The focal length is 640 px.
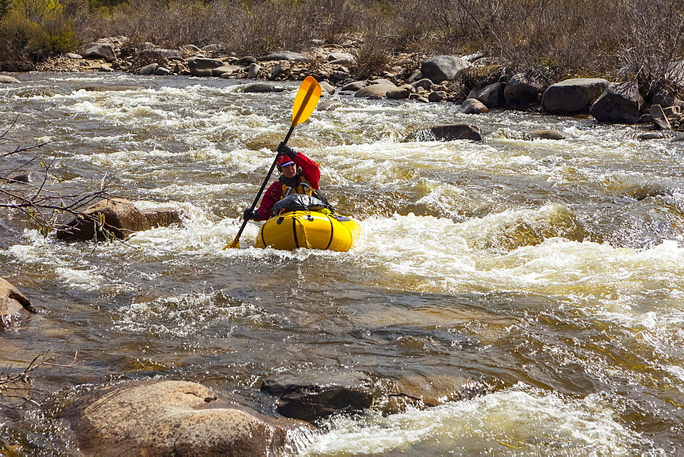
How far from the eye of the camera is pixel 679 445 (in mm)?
2852

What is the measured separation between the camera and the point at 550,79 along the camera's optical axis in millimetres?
13234

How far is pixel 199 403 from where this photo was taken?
288 centimetres

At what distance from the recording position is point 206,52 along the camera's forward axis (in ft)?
71.9

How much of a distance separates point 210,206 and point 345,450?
4.43m

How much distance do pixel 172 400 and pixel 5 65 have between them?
19735 mm

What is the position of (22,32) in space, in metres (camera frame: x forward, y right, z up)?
(19.59, -9.80, 6.02)

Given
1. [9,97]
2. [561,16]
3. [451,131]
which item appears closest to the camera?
[451,131]

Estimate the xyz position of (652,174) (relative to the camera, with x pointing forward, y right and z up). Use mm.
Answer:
(7832, 3815, 659)

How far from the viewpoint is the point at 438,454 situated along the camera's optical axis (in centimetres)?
274

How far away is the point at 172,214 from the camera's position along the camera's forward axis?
6.24 metres

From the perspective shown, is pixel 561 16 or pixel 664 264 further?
pixel 561 16

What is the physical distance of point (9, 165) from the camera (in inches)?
314

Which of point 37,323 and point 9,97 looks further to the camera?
point 9,97

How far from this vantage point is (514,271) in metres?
5.05

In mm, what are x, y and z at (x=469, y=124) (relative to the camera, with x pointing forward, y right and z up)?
(10211, 2041, 1658)

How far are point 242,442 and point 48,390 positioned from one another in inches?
46.1

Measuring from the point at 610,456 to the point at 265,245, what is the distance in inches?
136

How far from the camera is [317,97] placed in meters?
6.66

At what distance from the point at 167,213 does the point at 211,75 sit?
13650mm

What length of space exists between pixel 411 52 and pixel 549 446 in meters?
17.1

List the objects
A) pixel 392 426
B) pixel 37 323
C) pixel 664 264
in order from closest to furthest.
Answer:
pixel 392 426 < pixel 37 323 < pixel 664 264
